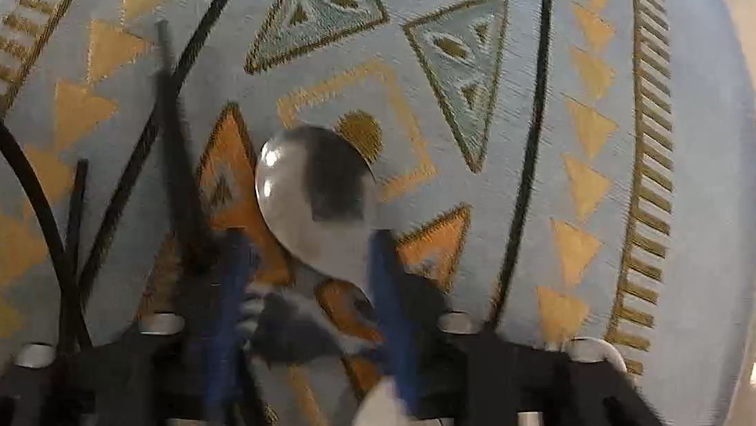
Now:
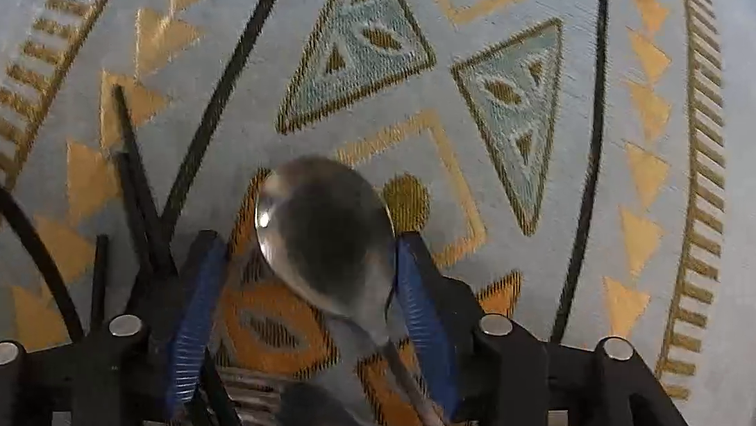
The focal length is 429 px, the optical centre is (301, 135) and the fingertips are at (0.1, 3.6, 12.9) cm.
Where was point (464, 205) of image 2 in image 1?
[414, 142]
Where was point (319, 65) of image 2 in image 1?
[285, 18]
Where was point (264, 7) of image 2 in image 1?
out of view
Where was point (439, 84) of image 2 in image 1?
[391, 38]
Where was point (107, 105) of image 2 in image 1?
[95, 48]
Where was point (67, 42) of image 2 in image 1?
out of view
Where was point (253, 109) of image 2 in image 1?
[224, 53]
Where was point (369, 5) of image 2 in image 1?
out of view
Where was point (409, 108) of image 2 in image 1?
[364, 56]
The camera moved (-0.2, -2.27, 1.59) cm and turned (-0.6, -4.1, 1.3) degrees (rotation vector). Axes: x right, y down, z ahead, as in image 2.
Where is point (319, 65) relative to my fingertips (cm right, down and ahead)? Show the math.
Same point in image 1: (285, 18)
Lens distortion: small
Without the rotation = (285, 18) rotated by (0.6, 4.1, -1.3) degrees = (313, 13)
Parallax in y = 13 - 65 = -52 px
Pixels from centre = 13 - 135 = -122 px
Depth = (focal length * move down - pixels from centre * move ahead) / parallax = (429 * (-2.27) - (-122) * 1.59) / (-52) = (-973.83 - (-193.98)) / (-52) = -779.85 / (-52) = 15.0 cm
Right of the camera = (x - centre x) * depth / focal length = (319 - 301) * 15.0 / 429 = 0.6 cm
Down from the camera = (y - centre y) * depth / focal length = (65 - 135) * 15.0 / 429 = -2.4 cm
Offset = (right, down, depth) - fingertips = (0.6, -2.4, 15.0) - (0.1, 3.6, 12.9) = (0.5, -6.0, 2.1) cm
Between the fingers? no
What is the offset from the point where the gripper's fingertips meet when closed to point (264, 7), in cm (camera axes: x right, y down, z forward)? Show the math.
Same point in image 1: out of view, so can't triangulate
Depth ≈ 14.7 cm
Right of the camera = (x - centre x) * depth / focal length = (264 - 301) * 14.7 / 429 = -1.3 cm
Down from the camera = (y - centre y) * depth / focal length = (7 - 135) * 14.7 / 429 = -4.4 cm
Offset = (right, down, depth) - fingertips = (-1.3, -4.4, 14.7) - (0.1, 3.6, 12.9) = (-1.4, -8.0, 1.8) cm
Between the fingers? no
